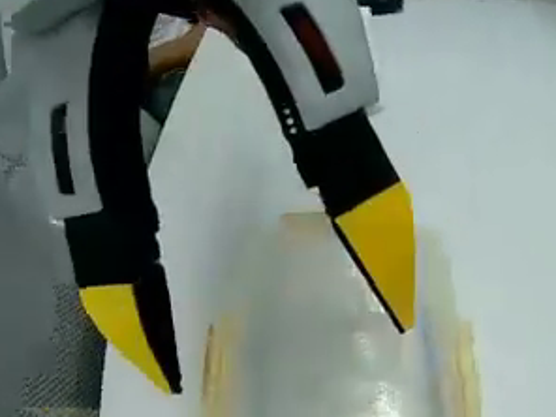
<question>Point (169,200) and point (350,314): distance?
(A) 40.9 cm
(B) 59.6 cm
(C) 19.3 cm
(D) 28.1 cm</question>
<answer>C</answer>
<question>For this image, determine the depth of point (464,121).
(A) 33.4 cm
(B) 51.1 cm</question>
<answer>A</answer>
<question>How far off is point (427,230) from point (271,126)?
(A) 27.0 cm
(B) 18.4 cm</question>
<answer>B</answer>
